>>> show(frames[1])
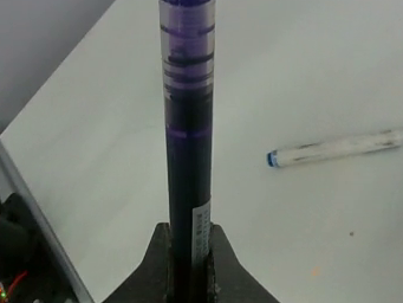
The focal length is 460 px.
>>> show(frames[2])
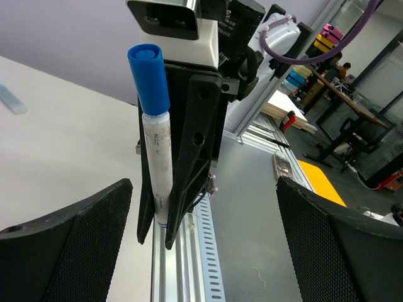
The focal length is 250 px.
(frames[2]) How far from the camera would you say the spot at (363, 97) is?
4.212 meters
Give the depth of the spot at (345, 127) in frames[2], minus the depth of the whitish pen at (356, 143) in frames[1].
3.501 meters
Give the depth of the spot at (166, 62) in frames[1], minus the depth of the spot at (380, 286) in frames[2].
0.022 meters
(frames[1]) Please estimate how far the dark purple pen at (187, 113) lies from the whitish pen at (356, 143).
0.311 meters
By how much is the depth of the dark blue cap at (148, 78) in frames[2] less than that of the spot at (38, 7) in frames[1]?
0.617 meters
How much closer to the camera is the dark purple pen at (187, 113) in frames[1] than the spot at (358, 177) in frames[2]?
3.825 meters
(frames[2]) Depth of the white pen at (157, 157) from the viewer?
0.145 meters
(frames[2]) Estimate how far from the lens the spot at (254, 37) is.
0.365 meters
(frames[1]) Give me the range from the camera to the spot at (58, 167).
0.595 meters
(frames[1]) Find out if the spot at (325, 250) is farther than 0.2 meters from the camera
yes
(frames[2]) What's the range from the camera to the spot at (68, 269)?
0.082 meters
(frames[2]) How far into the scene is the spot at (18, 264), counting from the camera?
0.061 meters
